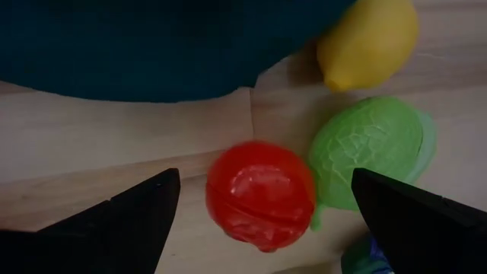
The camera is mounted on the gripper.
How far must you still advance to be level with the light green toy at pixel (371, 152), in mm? I'd say 9 mm.
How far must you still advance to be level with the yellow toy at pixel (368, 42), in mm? I'd say 16 mm.
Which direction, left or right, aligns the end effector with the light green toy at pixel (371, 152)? Right for the light green toy at pixel (371, 152).
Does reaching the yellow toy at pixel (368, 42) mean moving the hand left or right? It's right for the yellow toy at pixel (368, 42).
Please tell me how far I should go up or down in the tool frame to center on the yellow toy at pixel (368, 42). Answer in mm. It's 59 mm up.
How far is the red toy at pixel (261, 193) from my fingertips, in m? roughly 0.006 m
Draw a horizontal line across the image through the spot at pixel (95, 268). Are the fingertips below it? No.
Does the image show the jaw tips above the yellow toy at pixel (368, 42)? No.
